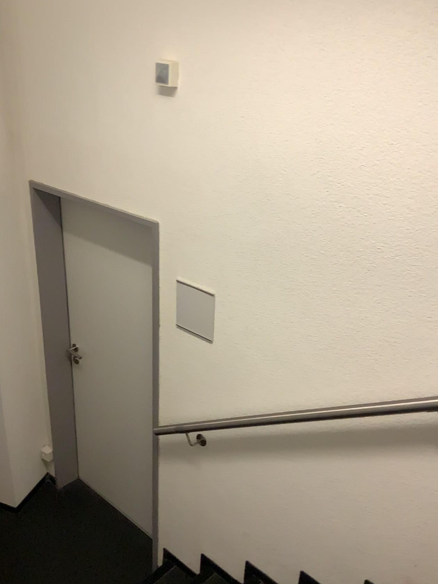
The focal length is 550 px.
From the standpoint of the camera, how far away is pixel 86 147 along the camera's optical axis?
2477 millimetres

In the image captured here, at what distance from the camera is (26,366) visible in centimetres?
327

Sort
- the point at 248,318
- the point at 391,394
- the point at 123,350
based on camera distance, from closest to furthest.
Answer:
the point at 391,394, the point at 248,318, the point at 123,350

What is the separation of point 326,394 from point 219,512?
3.17 feet

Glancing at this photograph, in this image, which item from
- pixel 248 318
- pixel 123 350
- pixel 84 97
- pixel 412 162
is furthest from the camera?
pixel 123 350

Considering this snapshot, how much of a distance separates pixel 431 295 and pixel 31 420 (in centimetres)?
265

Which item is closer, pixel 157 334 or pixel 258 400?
pixel 258 400

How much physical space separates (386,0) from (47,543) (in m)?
3.18

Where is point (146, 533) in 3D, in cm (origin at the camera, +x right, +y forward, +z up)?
(-42, 326, -141)

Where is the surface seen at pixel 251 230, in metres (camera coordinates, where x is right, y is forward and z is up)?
(0.11, 1.98, 0.22)

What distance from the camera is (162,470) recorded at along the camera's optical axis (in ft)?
9.19

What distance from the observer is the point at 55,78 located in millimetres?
2489

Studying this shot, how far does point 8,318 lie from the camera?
3071mm

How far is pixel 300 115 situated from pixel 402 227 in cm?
47

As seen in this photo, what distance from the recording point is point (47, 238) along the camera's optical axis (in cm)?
307

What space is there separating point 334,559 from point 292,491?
29 centimetres

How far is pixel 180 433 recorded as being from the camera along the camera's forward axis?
2.57 meters

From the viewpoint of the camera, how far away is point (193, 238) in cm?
219

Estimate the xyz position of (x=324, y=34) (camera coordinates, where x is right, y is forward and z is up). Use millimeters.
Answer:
(305, 1594, 746)

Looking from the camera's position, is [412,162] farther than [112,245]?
No

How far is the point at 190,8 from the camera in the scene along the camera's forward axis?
188 cm

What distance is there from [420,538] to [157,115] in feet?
5.85

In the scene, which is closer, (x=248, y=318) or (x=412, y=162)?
(x=412, y=162)
